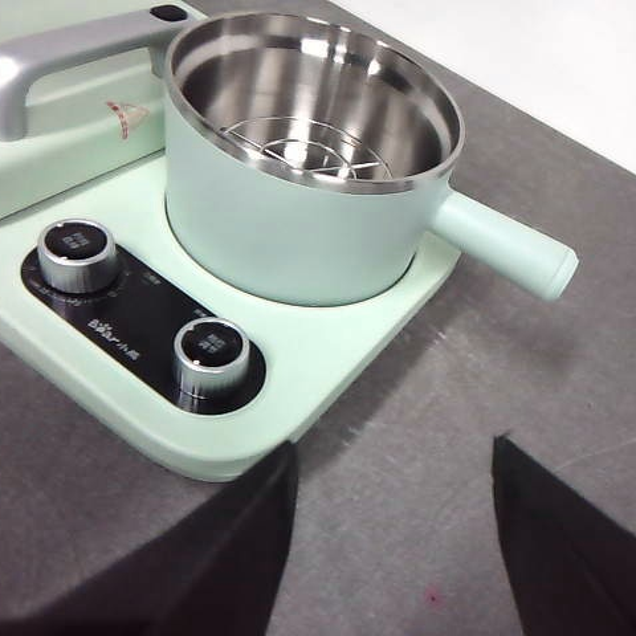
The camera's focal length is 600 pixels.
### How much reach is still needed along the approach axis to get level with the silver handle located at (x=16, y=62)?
20.1 cm.

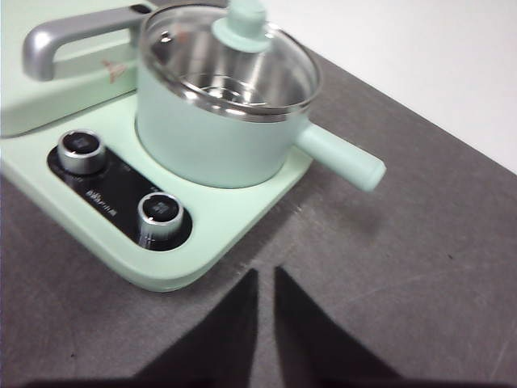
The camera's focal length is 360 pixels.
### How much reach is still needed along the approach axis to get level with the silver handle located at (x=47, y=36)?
20.4 cm.

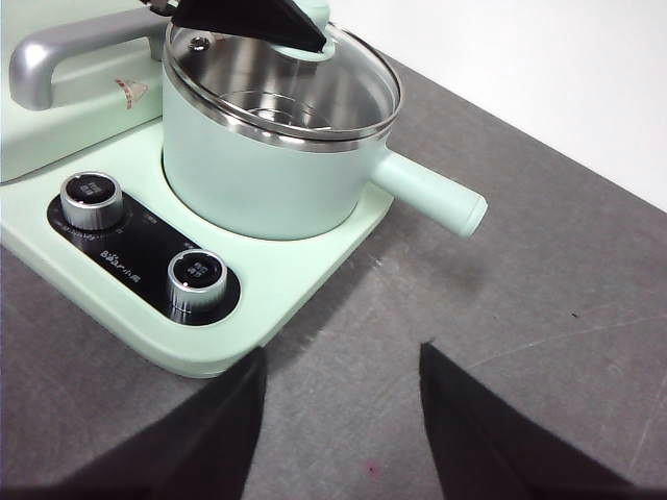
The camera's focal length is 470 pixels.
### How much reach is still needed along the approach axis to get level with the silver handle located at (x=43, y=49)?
19.9 cm.

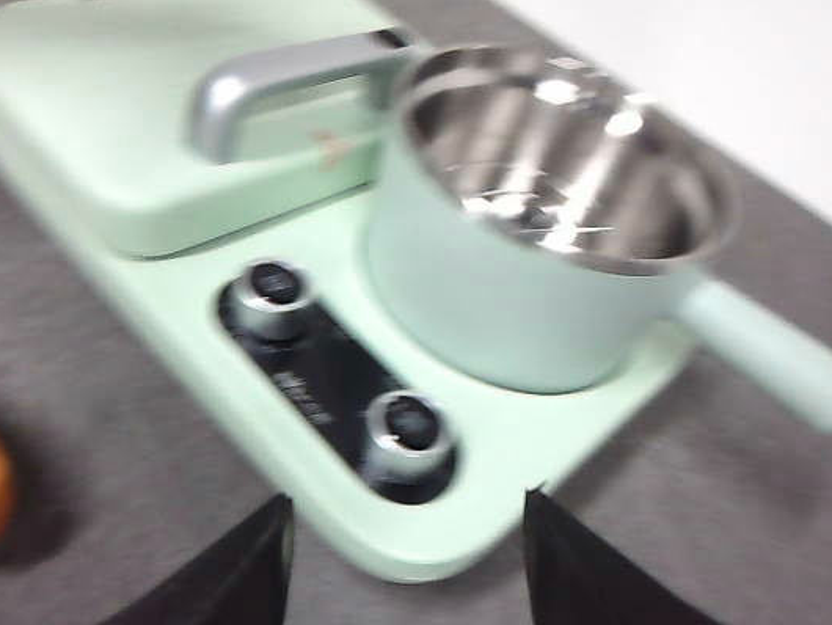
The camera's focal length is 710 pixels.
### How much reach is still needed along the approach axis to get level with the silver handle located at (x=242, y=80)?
22.2 cm.

